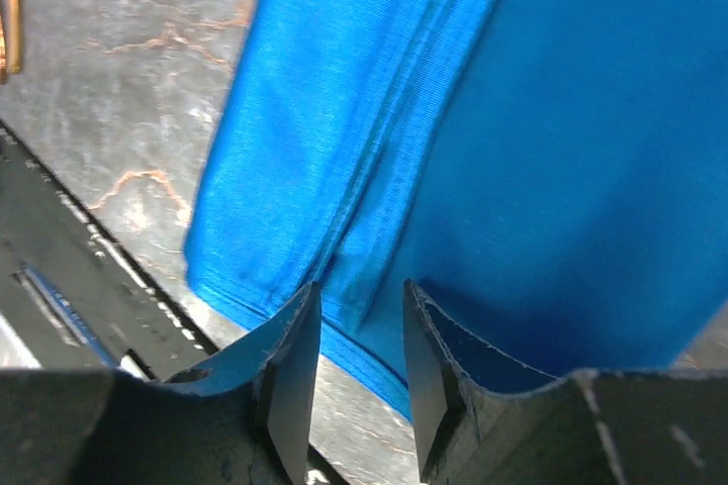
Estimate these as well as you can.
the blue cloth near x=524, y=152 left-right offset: Right: 4.8 centimetres.
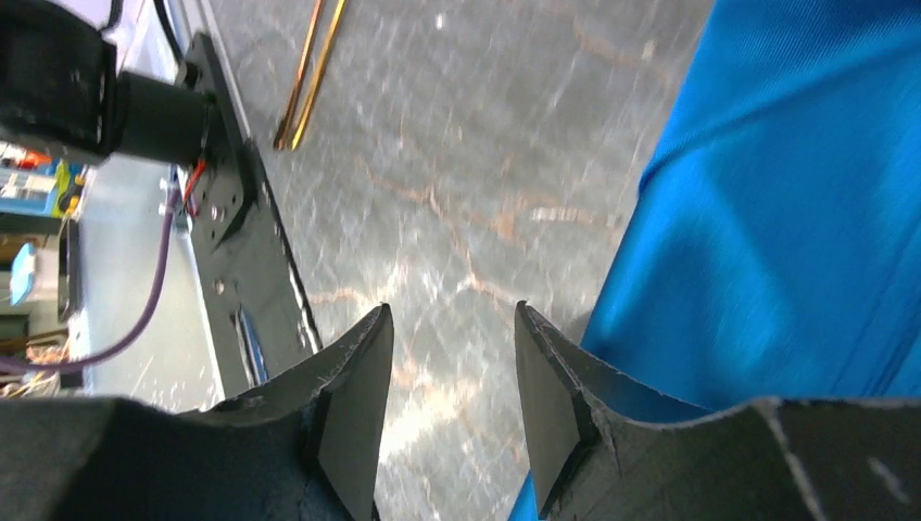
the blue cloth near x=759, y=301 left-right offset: Right: 7.9 centimetres.
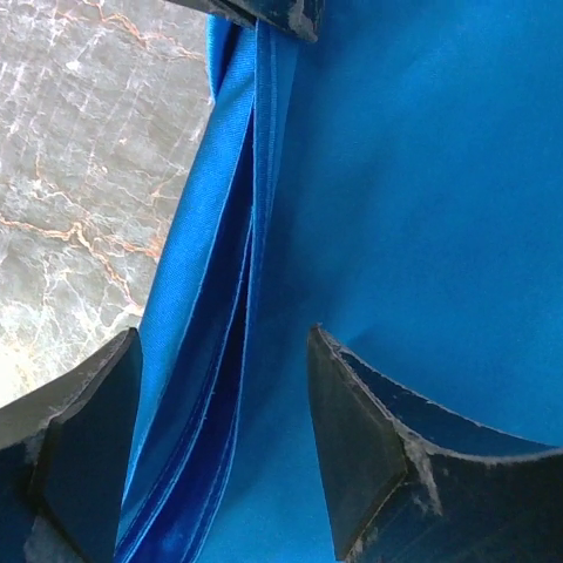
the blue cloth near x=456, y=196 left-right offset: Right: 7.4 centimetres.
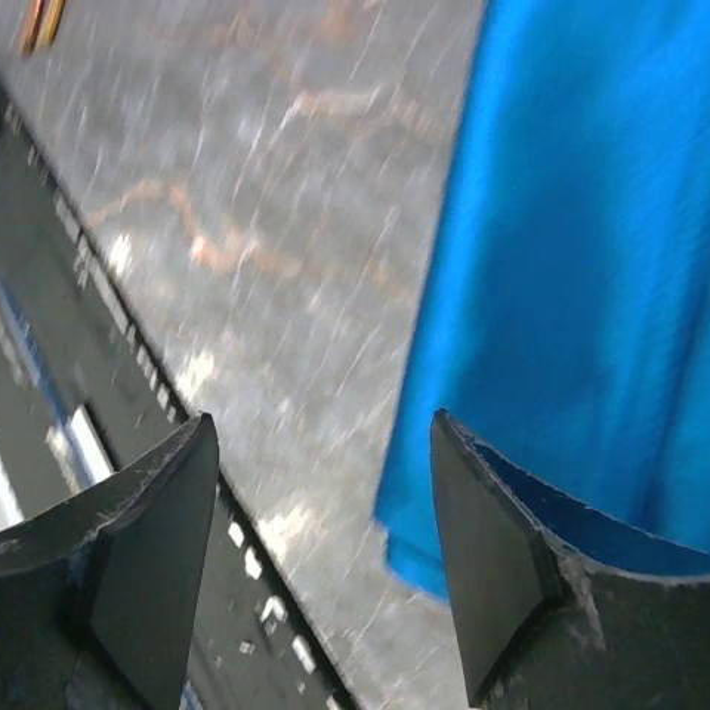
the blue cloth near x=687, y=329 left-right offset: Right: 8.2 centimetres.
